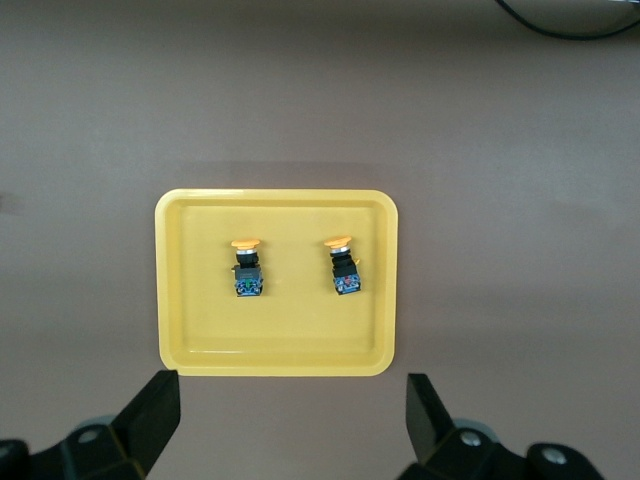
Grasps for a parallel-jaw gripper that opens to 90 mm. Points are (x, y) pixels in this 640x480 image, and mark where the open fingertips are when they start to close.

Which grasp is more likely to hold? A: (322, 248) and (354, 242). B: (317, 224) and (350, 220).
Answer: A

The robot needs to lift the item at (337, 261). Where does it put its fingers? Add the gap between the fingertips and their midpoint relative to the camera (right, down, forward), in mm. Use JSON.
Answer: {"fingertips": [[324, 268], [361, 259]], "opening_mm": 54, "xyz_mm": [30, 32, 559]}

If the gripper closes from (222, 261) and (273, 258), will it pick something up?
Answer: Yes

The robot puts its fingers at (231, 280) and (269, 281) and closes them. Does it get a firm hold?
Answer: Yes

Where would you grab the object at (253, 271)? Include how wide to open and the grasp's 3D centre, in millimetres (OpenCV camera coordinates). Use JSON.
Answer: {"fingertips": [[229, 268], [269, 265]], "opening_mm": 59, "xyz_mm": [-105, 37, 558]}

